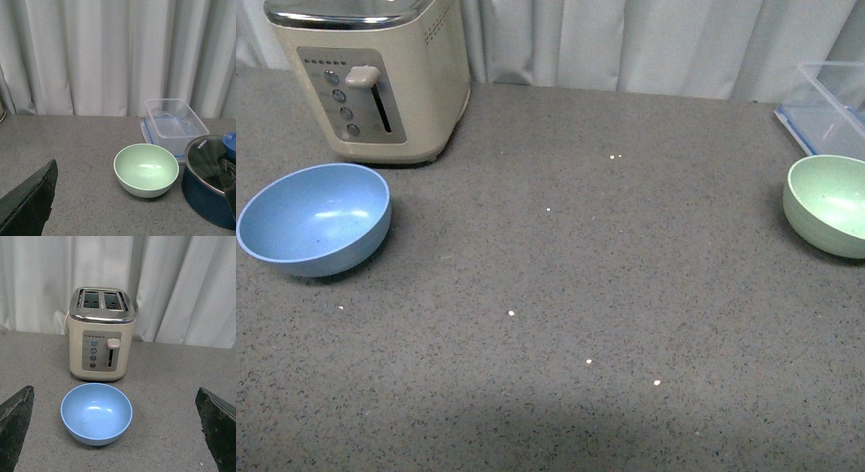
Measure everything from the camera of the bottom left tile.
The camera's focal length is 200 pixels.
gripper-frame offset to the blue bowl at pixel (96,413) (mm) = left: 7, down: 253, forward: 228
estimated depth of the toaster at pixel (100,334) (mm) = 425
